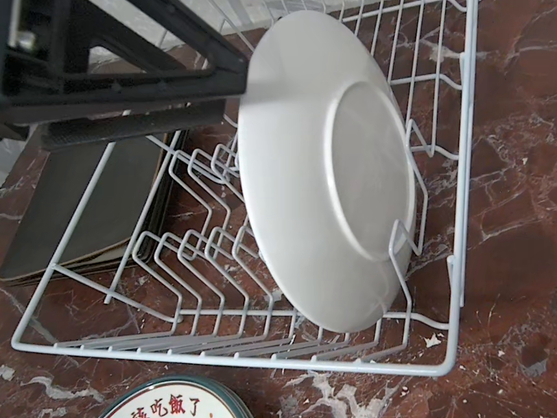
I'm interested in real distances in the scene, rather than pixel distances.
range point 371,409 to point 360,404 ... 1 cm
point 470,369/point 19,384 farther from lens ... point 19,384
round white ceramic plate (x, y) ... 320,182
